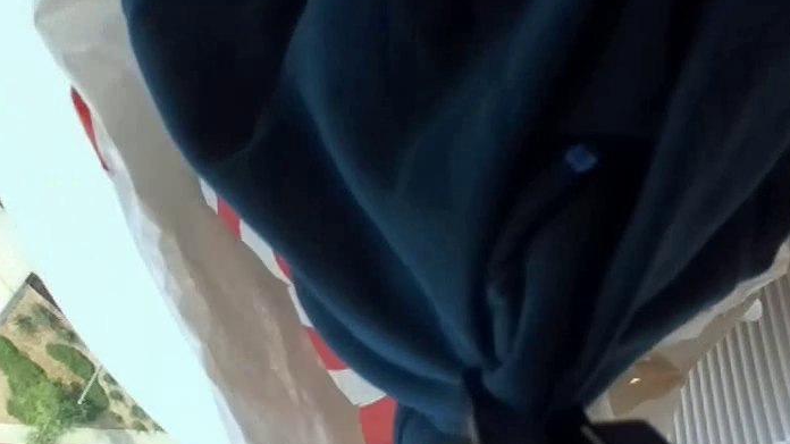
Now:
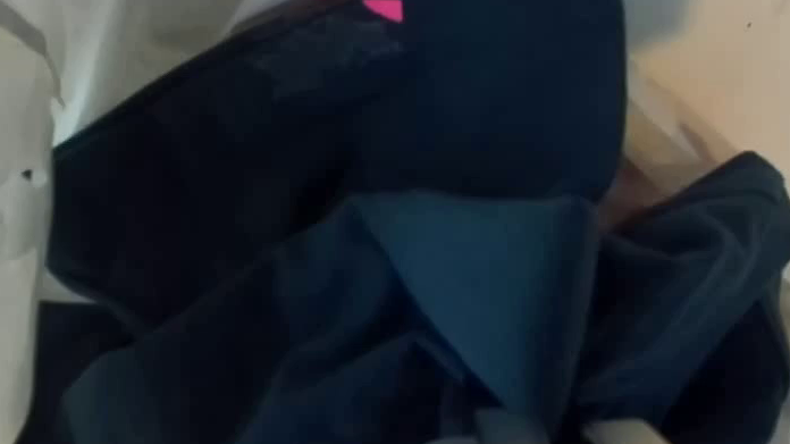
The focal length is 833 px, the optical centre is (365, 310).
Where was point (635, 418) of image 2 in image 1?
on the gripper
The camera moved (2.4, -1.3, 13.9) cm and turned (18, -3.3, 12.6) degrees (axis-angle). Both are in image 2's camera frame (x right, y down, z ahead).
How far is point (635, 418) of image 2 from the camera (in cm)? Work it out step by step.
Same point in image 1: it moves with the camera, so can't triangulate
Depth ≈ 14.1 cm
